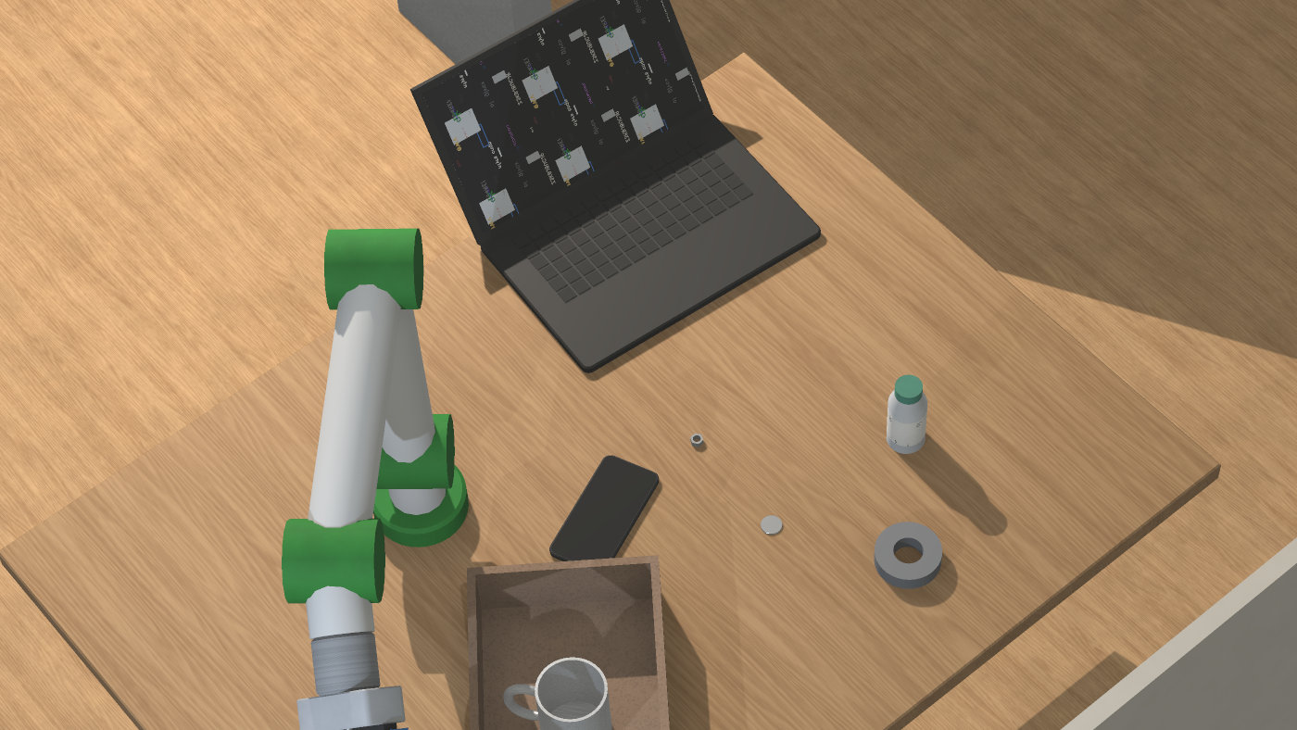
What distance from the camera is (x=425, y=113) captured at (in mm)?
3261

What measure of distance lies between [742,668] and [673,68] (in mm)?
766

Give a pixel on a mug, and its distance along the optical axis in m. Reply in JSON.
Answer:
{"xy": [566, 697], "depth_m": 2.982}

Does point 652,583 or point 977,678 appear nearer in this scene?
point 652,583

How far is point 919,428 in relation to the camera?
312.4 cm

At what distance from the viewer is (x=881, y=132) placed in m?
4.397

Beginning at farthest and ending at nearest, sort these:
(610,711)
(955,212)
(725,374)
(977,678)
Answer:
(955,212)
(977,678)
(725,374)
(610,711)

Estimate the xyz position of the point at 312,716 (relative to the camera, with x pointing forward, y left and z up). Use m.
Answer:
(2.693, 0.313, -0.327)

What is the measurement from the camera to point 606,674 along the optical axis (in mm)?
3014

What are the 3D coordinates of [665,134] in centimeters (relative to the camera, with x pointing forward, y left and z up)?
(340.8, -2.0, 27.1)

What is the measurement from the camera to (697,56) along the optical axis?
449.8 cm

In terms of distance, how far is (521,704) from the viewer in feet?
9.836

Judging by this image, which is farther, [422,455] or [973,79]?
[973,79]

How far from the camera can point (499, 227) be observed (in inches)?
131.40

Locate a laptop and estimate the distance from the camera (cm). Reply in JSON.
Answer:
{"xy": [605, 175], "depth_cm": 338.2}

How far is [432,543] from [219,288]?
1274 mm

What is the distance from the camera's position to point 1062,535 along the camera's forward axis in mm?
3091

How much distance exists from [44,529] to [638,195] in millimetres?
778

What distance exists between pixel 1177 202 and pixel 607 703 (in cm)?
172.0
